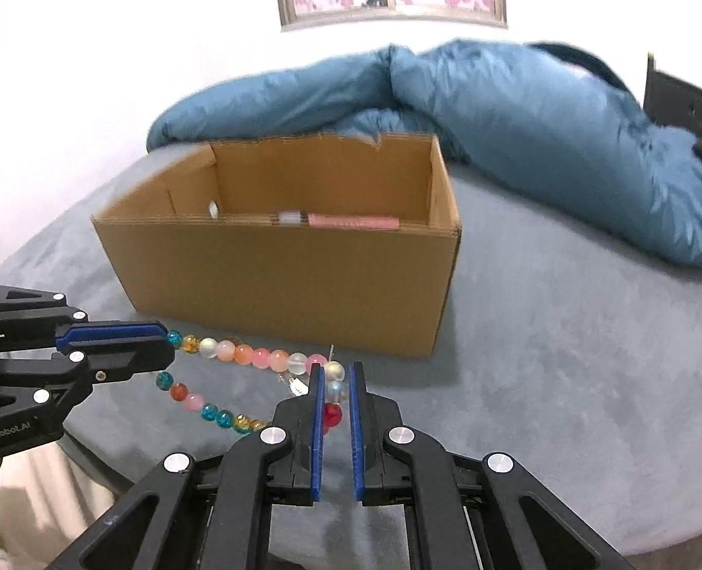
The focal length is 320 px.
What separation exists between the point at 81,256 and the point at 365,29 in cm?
190.7

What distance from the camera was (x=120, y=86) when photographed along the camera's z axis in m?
1.165

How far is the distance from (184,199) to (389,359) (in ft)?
1.097

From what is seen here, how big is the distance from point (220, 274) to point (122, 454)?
0.160 m

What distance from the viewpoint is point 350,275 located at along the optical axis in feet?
0.638

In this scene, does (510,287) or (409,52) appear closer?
(510,287)

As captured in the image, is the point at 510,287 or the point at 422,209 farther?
the point at 422,209

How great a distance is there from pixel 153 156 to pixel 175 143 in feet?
0.304

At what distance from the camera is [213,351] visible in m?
0.149

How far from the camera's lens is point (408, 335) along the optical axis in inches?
8.61

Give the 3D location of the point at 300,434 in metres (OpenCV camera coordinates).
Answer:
(-0.014, 0.042, 0.080)

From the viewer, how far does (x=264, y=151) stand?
0.376m

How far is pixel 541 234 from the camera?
36.3cm

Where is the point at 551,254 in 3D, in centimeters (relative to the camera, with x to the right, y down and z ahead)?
(24.5, -3.9, 32.9)

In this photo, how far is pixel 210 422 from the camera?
0.612ft

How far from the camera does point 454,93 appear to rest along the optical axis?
0.413m
